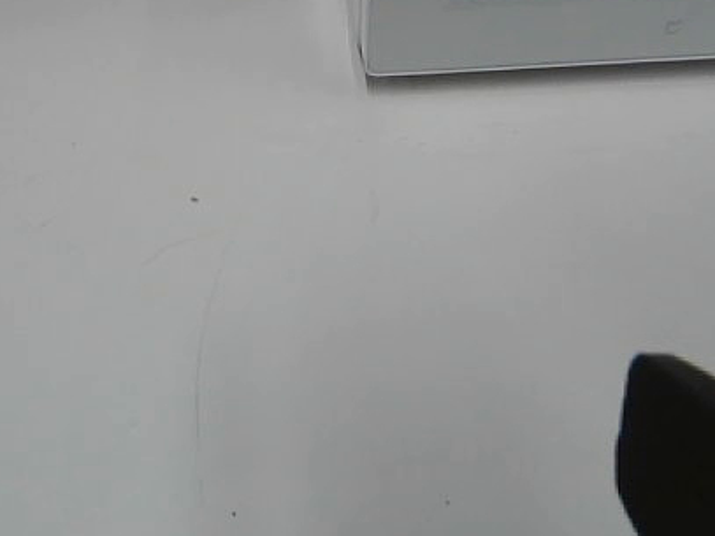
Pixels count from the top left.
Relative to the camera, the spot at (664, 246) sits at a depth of 469 mm.
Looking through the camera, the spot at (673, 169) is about 504 mm away.
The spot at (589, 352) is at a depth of 429 mm.
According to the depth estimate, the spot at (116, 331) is 431 mm from the camera.
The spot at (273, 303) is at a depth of 444 mm.
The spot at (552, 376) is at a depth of 420 mm.
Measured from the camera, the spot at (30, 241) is 467 mm away.
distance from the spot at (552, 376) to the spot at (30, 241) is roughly 283 mm
